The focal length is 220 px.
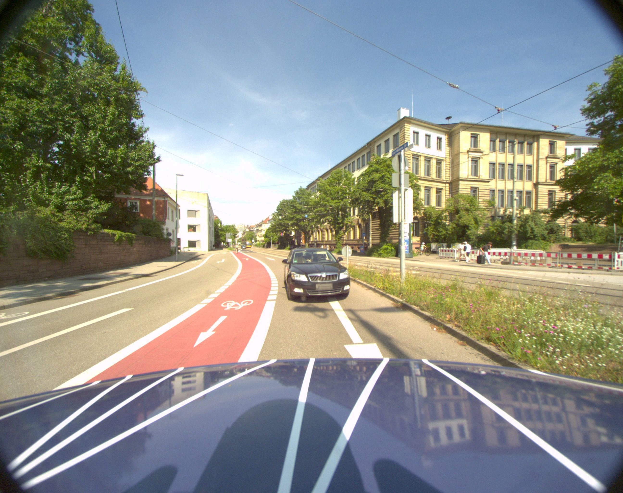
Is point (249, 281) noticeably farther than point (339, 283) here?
Yes

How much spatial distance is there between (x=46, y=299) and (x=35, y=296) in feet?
2.65

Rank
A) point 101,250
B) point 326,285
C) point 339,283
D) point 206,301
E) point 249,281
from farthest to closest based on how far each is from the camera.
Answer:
point 101,250
point 249,281
point 206,301
point 339,283
point 326,285

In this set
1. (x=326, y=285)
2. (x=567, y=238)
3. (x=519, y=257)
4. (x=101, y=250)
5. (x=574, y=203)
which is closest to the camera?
(x=326, y=285)

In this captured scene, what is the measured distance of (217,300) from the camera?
6.98 metres

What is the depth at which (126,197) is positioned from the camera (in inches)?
1088

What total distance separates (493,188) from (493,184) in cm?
69

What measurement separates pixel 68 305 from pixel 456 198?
1366 inches

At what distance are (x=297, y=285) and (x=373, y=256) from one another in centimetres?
2381

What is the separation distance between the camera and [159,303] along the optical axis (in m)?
6.79

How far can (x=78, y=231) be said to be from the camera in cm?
1124

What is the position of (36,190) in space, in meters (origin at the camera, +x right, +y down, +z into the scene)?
(-15.41, -3.26, 12.22)

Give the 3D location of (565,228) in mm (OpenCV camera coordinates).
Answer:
(38502, -3118, 33354)

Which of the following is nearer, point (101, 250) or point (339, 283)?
point (339, 283)

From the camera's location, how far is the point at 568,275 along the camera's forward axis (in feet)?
39.4

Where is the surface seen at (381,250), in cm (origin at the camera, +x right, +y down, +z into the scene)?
(853, 19, 2732)

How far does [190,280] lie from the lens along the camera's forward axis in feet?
36.9

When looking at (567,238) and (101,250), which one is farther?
(567,238)

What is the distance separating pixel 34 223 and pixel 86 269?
3.30 m

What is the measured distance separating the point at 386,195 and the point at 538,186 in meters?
31.7

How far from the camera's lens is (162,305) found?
21.2ft

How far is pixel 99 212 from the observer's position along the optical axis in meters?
14.6

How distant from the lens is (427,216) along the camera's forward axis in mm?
31154
